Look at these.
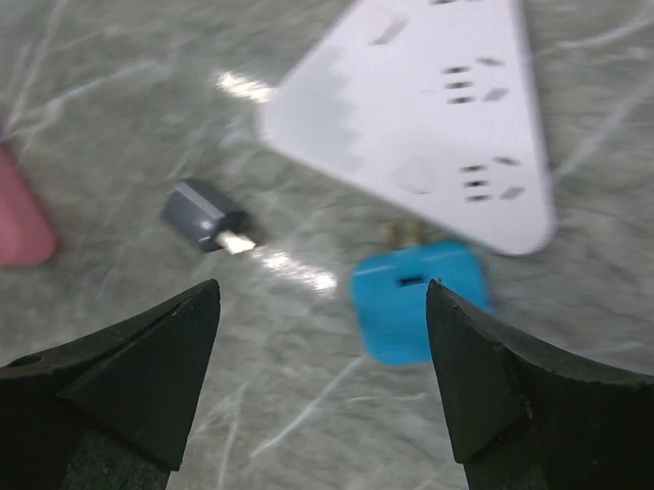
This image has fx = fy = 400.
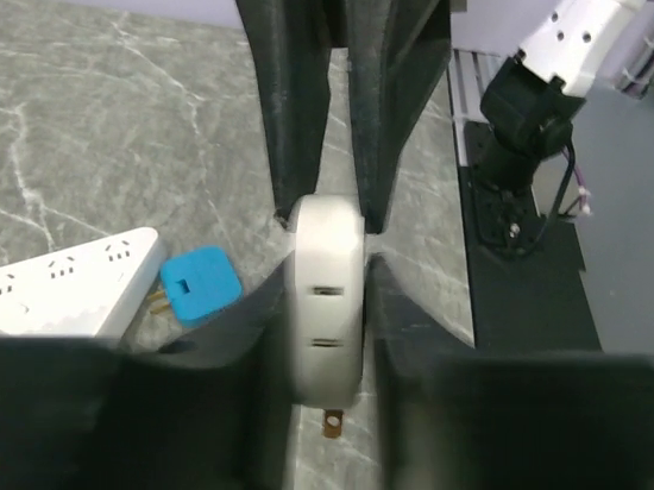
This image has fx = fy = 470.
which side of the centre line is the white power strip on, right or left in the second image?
left

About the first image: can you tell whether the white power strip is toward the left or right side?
right

